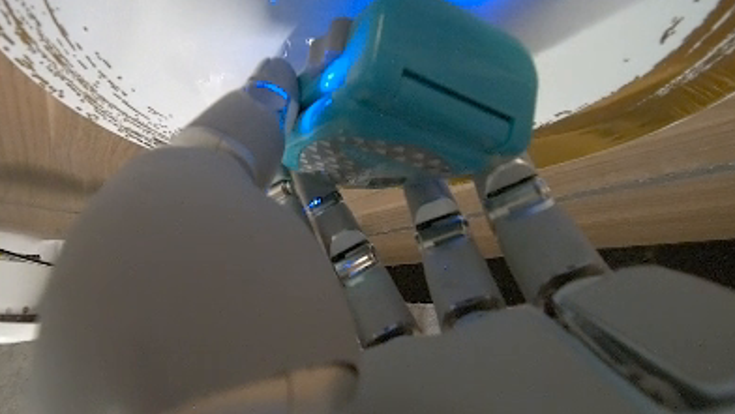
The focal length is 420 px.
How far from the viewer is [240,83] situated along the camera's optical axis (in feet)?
0.60

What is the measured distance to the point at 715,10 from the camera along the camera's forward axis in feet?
0.47

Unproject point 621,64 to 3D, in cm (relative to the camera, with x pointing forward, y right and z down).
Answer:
(17.4, 8.9, -4.7)

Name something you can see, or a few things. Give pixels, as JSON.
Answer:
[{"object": "teal phone", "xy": [415, 87]}]

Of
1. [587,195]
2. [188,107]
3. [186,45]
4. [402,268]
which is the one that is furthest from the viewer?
[402,268]

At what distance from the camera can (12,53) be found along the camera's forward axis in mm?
133

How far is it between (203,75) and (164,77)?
0.02 metres

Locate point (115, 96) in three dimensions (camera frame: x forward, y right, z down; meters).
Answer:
(0.179, -0.118, -0.048)

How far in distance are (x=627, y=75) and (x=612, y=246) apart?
1.388ft

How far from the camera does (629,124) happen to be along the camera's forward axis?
0.652ft

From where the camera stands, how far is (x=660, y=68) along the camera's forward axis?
0.562 feet

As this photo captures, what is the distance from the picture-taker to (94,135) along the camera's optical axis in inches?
9.64

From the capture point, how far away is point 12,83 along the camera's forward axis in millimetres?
183

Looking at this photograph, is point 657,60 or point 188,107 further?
point 188,107

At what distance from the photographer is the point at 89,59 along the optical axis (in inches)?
6.04

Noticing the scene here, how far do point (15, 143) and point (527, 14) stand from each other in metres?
0.32

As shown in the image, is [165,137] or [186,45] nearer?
[186,45]

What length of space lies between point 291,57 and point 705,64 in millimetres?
139
